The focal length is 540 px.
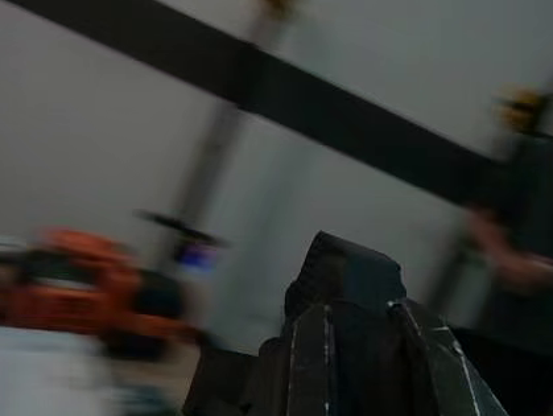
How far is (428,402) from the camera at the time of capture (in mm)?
73

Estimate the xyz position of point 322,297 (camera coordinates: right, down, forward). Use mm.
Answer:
(11, 22, 127)

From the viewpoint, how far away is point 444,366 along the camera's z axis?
7.7 cm

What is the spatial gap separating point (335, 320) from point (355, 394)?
0.63 inches

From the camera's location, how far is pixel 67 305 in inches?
19.64

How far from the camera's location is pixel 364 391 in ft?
0.27

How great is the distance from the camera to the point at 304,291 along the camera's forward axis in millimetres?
136

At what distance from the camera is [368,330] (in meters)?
0.09

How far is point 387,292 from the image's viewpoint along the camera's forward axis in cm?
12.8

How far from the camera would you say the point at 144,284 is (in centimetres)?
54.2

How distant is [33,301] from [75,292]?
0.04 meters

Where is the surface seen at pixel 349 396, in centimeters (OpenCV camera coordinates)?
(1.1, 3.0, 8.2)

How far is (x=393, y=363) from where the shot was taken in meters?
0.08

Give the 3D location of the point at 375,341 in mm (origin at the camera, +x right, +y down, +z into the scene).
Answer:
(17, 23, 88)

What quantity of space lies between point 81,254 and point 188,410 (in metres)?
0.50
